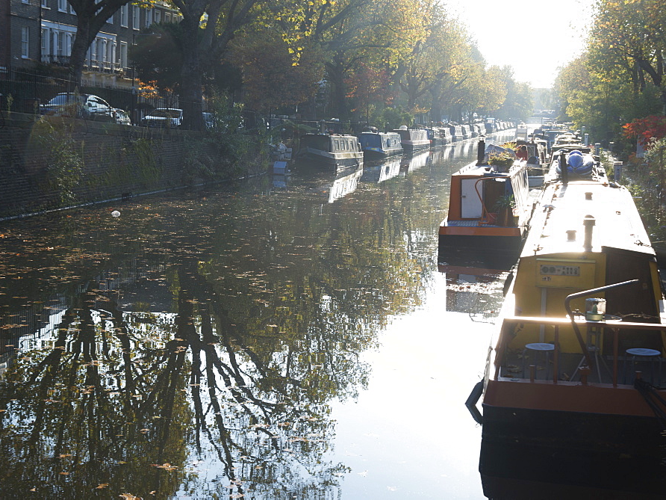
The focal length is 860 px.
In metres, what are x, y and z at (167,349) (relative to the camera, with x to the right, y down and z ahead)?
(-2.09, 1.25, 10.78)

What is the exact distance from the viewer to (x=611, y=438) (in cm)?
792

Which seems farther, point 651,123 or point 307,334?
point 651,123

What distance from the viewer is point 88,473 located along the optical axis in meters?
7.12

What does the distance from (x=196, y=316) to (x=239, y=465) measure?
17.6 feet

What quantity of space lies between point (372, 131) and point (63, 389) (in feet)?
171

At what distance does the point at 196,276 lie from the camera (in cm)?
1559

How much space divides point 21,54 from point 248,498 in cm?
5102

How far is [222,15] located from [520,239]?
1233 inches

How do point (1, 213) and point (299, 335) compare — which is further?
point (1, 213)

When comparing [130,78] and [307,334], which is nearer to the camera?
[307,334]

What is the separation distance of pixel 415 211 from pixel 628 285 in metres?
18.9

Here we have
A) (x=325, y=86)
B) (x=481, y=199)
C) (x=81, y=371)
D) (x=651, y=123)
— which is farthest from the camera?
(x=325, y=86)

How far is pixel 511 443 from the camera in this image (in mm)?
8157

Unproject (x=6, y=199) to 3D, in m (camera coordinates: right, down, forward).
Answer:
(-8.18, -1.27, 21.35)

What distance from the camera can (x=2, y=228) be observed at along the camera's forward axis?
19.8 meters

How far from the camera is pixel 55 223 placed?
21299 mm

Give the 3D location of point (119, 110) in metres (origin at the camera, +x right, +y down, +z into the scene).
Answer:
(-7.75, -5.05, 31.07)

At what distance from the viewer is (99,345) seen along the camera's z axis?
10862mm

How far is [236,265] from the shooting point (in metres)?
16.8

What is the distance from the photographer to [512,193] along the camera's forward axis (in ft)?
66.0

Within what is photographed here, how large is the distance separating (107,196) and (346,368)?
1852 centimetres

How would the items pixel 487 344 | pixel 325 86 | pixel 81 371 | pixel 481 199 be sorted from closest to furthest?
pixel 81 371
pixel 487 344
pixel 481 199
pixel 325 86
